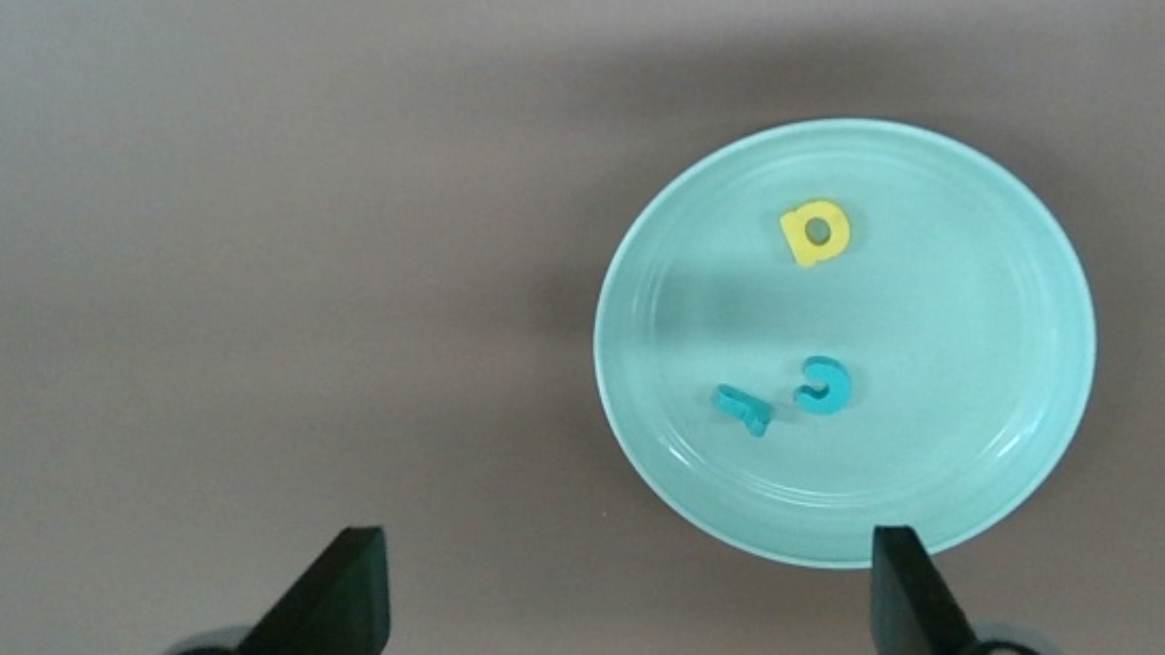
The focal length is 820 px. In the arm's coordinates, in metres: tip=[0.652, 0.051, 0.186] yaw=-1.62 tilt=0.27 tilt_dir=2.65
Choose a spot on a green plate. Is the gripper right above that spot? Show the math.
Green plate: pixel (848, 342)
Going straight down, the gripper lands at: (710, 240)
Error right in the picture ≈ 0.057 m
Error up in the picture ≈ -0.046 m
Picture right, in the arm's axes = (cos(yaw), sin(yaw)) = (cos(-1.62), sin(-1.62)) = (-0.049, -0.999)
Picture up, in the arm's axes = (-sin(yaw), cos(yaw)) = (0.999, -0.049)
Move = error right × picture right + error up × picture up = 0.057 × (-0.049, -0.999) + (-0.046) × (0.999, -0.049) = (-0.049, -0.055) m
New position = tip + move = (0.652, 0.051) + (-0.049, -0.055) = (0.603, -0.004) m
Distance to move = √((-0.049)² + (-0.055)²) = 0.074 m
Lined up (within 0.02 m)? 0.074 ≥ 0.02, so no
